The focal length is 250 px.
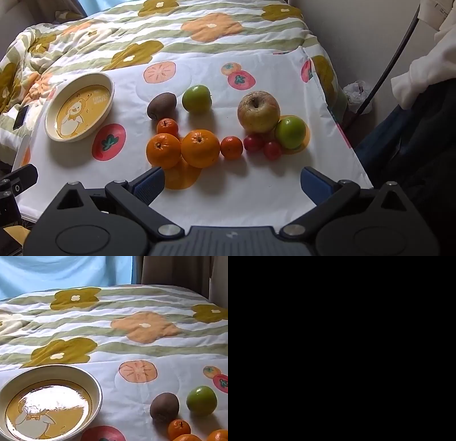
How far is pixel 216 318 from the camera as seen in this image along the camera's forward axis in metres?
1.129

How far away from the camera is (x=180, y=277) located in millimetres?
1647

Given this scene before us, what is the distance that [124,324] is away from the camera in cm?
109.0

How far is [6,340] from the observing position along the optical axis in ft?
3.395

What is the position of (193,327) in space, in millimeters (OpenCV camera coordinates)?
(361, -107, 1086)

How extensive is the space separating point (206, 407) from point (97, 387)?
0.641ft

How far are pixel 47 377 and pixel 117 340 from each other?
0.509 metres

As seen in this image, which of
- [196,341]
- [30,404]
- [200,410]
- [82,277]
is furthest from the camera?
[82,277]

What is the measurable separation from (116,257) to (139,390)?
1424 mm

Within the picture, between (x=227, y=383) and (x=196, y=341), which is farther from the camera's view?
(x=196, y=341)

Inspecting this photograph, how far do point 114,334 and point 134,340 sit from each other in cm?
9.1

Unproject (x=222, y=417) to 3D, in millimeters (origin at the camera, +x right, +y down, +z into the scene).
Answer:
(204, 119, 414)

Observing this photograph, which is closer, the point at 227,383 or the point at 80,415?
the point at 80,415

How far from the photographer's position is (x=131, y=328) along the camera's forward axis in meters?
1.054

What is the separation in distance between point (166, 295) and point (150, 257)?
36.9 cm

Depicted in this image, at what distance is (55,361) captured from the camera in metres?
0.860

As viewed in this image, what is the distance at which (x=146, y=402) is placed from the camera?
44.7 centimetres

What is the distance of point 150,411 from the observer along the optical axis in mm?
402

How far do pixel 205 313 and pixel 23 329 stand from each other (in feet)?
2.925

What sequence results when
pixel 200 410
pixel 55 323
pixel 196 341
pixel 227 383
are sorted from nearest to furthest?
1. pixel 200 410
2. pixel 227 383
3. pixel 196 341
4. pixel 55 323

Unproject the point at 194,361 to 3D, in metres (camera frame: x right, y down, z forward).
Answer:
(0.191, 0.025, 0.561)

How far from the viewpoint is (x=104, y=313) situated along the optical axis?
1.178 metres

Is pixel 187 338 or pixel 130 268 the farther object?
pixel 130 268
